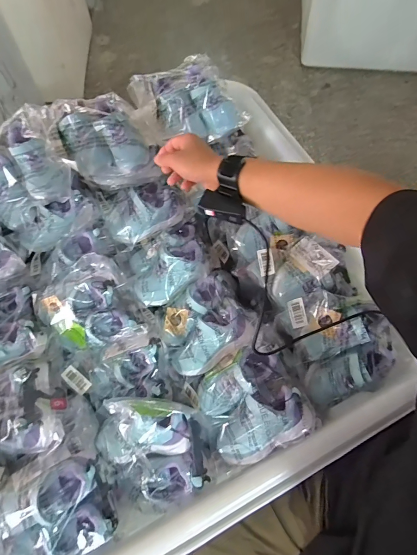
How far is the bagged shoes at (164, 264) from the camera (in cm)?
63.5
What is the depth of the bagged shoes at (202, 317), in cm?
59.7
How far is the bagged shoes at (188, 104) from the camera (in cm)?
66.8
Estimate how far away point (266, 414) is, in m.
0.492
